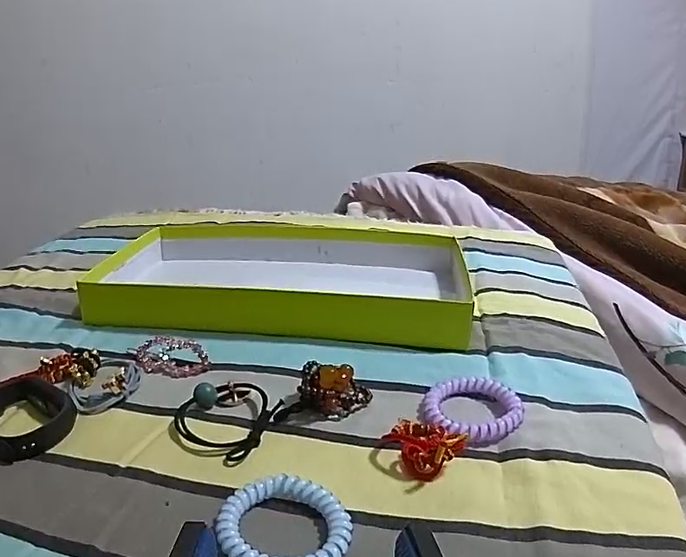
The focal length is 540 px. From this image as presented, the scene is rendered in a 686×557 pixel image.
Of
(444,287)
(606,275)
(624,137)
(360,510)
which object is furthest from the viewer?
(624,137)

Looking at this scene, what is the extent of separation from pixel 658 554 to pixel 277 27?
1497 millimetres

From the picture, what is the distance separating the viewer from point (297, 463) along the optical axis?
0.762 feet

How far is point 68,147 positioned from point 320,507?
1.40m

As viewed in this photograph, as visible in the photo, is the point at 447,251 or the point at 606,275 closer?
the point at 447,251

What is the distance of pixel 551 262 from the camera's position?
0.52 meters

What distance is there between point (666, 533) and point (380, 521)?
5.22 inches

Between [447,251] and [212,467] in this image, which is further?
[447,251]

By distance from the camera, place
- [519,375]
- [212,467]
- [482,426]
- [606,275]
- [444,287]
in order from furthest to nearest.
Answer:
[606,275]
[444,287]
[519,375]
[482,426]
[212,467]

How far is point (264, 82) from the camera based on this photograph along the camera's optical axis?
142.6cm

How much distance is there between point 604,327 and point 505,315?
0.22 metres

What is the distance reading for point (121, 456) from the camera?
0.23 m

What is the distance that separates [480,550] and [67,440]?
206mm

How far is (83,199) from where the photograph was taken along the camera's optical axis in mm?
1356

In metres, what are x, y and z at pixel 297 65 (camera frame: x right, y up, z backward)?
(-0.116, 0.619, -1.444)

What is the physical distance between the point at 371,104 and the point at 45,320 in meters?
1.35

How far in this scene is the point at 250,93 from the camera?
1426 mm

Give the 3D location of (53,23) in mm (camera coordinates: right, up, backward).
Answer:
(-729, 732, -1161)

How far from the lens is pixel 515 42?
1643 millimetres

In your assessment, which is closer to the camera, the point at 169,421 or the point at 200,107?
the point at 169,421

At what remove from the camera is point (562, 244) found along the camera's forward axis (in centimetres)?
72.5

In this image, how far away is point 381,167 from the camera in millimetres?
1637

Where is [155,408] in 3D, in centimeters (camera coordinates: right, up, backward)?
(-10.1, -6.8, -26.9)
